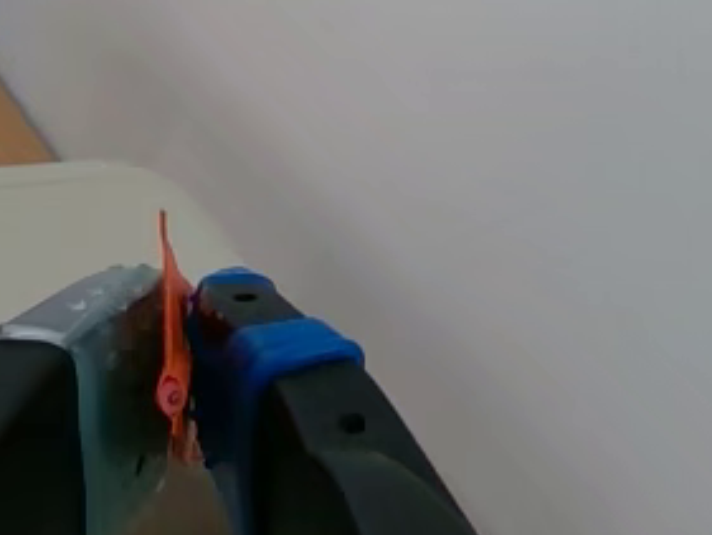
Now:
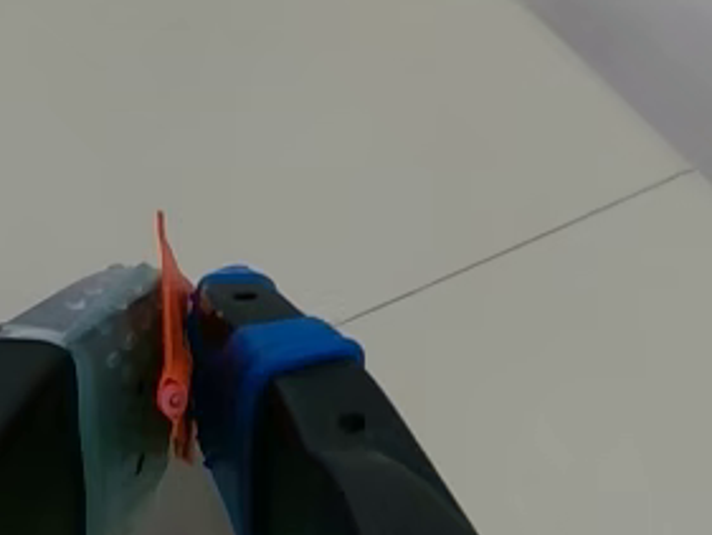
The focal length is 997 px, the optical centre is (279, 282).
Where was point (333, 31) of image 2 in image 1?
hidden
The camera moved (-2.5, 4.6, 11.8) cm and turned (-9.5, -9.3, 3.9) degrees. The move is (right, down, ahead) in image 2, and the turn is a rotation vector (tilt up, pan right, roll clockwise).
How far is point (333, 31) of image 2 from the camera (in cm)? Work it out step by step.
In image 1: hidden, so can't triangulate
Depth ~ 44.4 cm
